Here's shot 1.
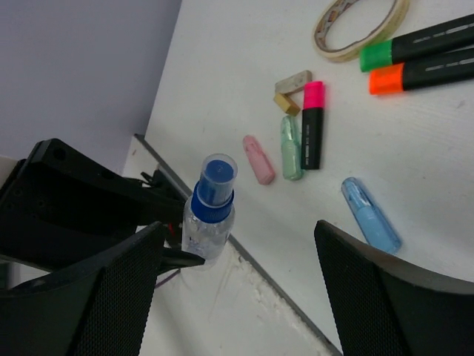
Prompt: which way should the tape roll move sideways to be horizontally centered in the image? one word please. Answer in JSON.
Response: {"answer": "left"}

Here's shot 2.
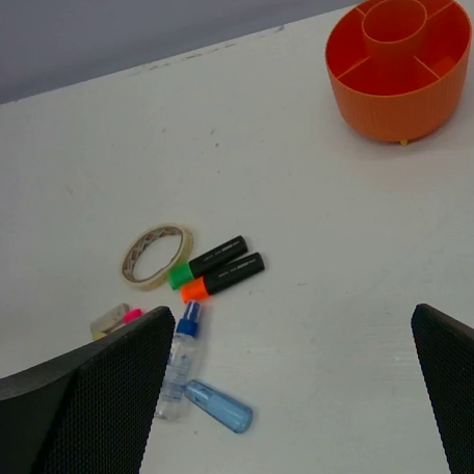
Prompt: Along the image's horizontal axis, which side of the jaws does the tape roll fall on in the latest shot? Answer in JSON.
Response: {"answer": "left"}

